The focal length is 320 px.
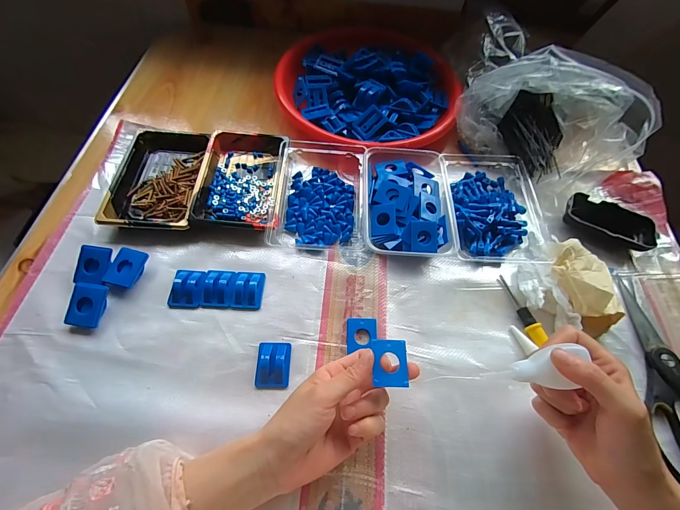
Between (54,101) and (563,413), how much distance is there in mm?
1478

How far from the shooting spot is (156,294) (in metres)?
0.37

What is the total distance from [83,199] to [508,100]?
600 mm

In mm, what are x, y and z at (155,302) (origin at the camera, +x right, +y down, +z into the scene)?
(-208, 54, 362)

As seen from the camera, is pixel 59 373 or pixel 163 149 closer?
pixel 59 373

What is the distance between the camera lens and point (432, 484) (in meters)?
0.29

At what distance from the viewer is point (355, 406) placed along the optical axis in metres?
0.28

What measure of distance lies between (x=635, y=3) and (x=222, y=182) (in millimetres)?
780

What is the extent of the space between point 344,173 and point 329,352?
25.8 centimetres

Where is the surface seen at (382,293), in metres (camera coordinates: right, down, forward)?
(0.051, 0.046, 0.380)

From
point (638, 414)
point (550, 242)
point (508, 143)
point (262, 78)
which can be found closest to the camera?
point (638, 414)

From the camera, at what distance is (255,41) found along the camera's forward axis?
62.8 cm

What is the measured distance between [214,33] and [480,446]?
78.9 cm

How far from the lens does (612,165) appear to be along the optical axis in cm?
45.9

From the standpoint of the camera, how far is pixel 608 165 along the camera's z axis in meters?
0.46

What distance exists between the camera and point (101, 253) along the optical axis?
0.37 m

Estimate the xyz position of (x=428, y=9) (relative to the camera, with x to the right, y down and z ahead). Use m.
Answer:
(0.166, -0.462, 0.601)

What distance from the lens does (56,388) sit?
1.015 ft

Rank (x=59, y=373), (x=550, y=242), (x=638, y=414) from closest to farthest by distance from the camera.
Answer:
(x=638, y=414)
(x=59, y=373)
(x=550, y=242)

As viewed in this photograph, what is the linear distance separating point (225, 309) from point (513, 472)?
0.33m

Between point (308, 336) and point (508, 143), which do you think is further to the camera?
point (508, 143)

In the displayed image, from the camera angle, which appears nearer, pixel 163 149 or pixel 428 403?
pixel 428 403

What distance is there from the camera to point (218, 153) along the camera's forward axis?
1.525 feet
